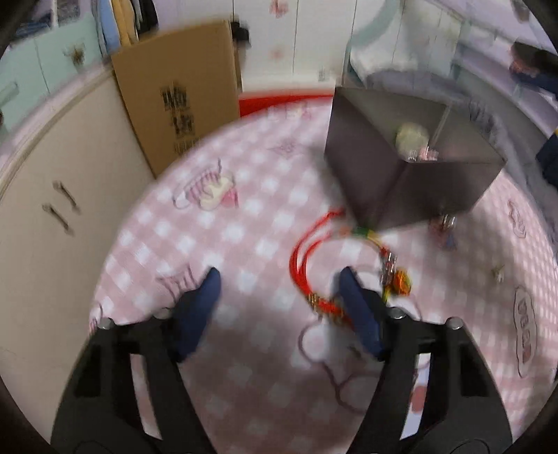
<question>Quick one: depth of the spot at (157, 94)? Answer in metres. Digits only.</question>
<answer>0.604</answer>
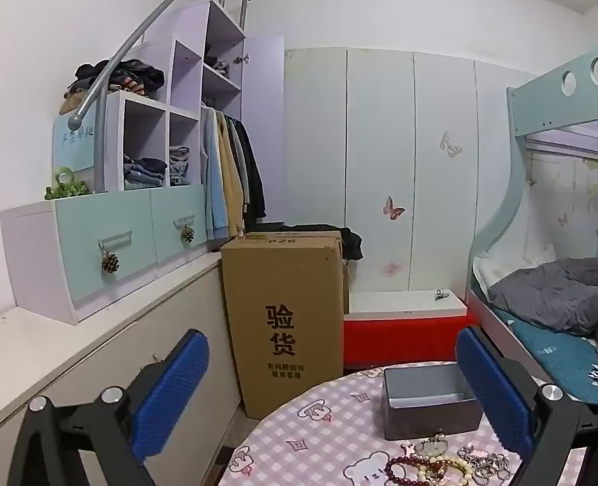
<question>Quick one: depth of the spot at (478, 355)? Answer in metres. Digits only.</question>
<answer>0.086</answer>
